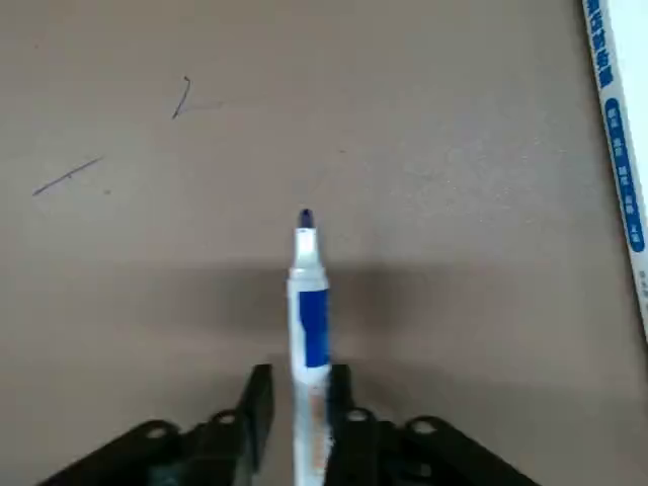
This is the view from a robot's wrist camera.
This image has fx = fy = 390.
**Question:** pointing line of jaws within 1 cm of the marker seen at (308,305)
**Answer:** no

